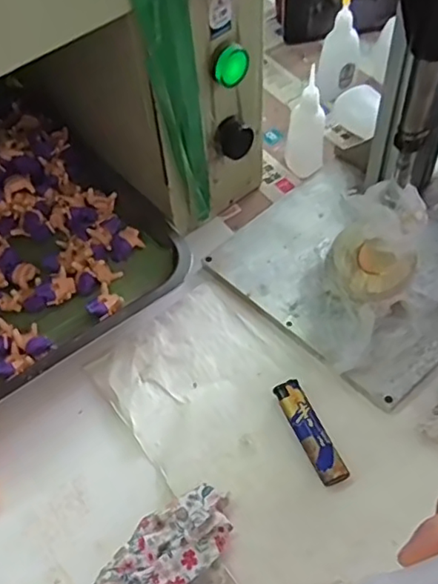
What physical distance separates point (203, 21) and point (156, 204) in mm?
158

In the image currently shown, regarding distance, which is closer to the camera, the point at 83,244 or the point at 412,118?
the point at 412,118

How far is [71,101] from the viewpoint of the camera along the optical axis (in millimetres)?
608

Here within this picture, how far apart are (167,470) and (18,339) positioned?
15.7 cm

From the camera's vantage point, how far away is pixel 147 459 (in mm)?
416

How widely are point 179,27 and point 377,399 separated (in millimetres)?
291

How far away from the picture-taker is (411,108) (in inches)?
13.30

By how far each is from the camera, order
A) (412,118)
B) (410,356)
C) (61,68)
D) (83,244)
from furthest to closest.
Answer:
(61,68), (83,244), (410,356), (412,118)

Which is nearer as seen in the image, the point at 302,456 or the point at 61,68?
the point at 302,456

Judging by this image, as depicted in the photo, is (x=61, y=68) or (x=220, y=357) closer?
(x=220, y=357)

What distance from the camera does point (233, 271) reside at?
1.664ft

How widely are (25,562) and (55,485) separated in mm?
57

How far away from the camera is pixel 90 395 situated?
0.452 m

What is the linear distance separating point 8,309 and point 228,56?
258 millimetres

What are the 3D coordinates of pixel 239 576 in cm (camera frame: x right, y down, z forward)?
(1.4, 18.3, 36.1)

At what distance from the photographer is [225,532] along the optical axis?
0.376 meters

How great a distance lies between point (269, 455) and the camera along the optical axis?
0.411m

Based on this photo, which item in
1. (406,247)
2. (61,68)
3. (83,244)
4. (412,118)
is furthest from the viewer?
(61,68)

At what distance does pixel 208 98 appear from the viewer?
462 millimetres

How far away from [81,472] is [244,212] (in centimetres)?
28.4

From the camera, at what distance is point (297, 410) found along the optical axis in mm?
420

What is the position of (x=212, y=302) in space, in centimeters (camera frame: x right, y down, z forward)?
(-0.6, 0.9, 49.6)

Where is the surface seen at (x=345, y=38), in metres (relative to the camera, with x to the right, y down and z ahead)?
(0.121, -0.241, 0.606)
